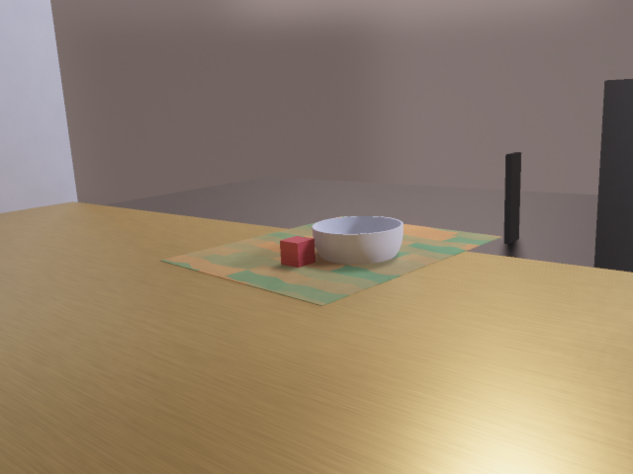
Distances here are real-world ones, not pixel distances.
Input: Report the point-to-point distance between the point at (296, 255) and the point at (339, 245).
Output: 2.1 in
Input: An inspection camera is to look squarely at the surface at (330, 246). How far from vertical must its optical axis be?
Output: 82°
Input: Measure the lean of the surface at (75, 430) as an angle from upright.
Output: 90°
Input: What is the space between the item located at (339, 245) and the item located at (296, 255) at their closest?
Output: 0.2 in
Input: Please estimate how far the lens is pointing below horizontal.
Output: 13°
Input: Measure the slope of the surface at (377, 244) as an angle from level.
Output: 84°
